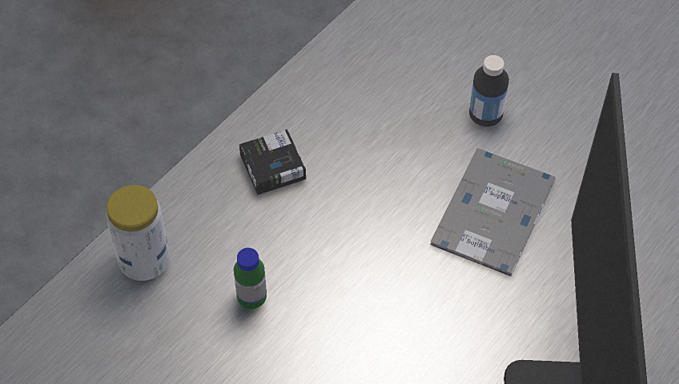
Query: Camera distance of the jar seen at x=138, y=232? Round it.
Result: 1.8 meters.
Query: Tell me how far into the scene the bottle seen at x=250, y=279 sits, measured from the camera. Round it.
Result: 1.8 meters.
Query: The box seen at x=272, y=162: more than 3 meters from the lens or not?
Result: No.
